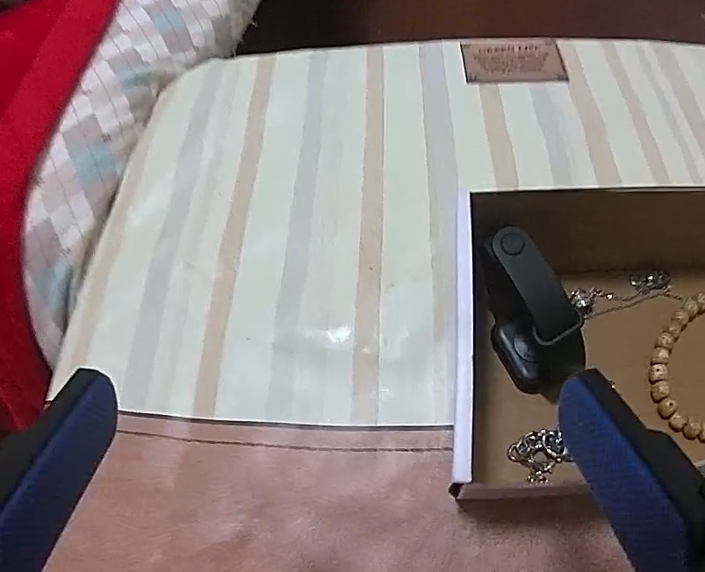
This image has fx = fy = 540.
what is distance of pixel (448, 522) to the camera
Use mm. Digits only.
227
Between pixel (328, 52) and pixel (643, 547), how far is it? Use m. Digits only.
0.392
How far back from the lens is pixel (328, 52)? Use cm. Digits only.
38.7
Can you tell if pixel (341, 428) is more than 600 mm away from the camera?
no
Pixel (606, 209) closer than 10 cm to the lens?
no
